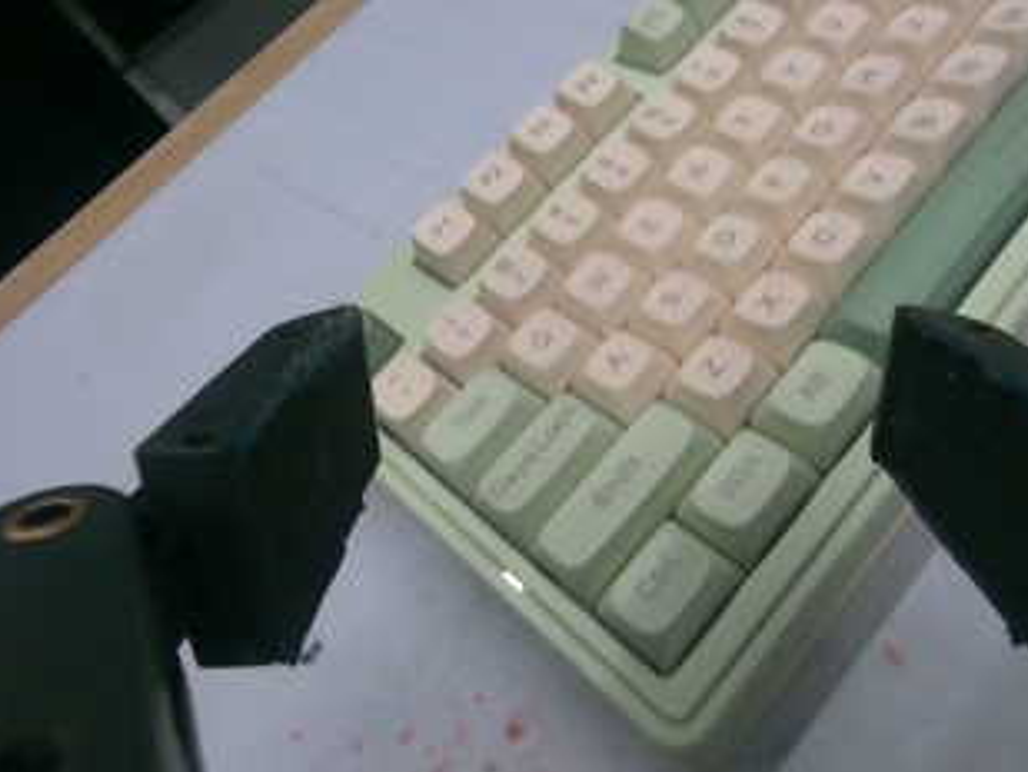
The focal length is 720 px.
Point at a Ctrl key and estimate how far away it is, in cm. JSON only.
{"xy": [673, 587], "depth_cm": 12.4}
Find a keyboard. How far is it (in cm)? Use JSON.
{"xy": [806, 164], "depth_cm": 16.8}
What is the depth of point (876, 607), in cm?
13.9
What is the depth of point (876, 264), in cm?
14.7
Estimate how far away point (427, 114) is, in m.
0.290
